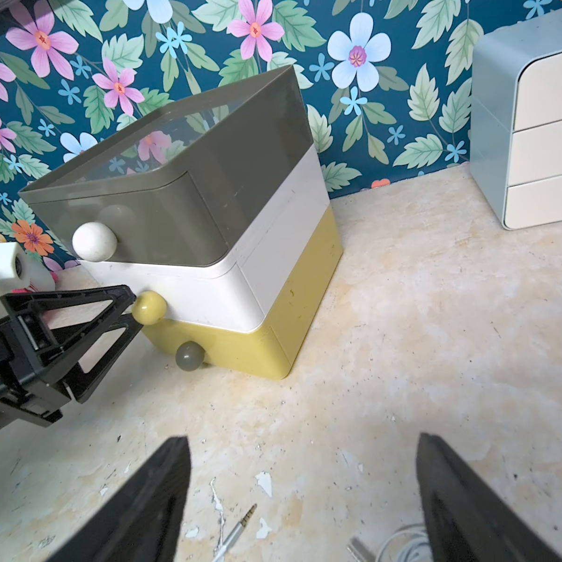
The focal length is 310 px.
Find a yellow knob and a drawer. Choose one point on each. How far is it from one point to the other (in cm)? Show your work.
Yellow knob: at (150, 307), depth ≈ 27.7 cm
Drawer: at (546, 143), depth ≈ 30.2 cm
Gap across the image ≈ 39.6 cm
Depth gap = 30.2 - 27.7 = 2.5 cm
Straight-line distance = sqrt(gap across the image^2 + depth gap^2) = sqrt(39.6^2 + 2.5^2) = 39.7 cm
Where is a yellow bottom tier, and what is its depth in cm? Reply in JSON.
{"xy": [262, 352], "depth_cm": 28.5}
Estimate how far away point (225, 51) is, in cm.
46.1
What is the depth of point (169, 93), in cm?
50.2
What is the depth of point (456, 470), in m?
0.077
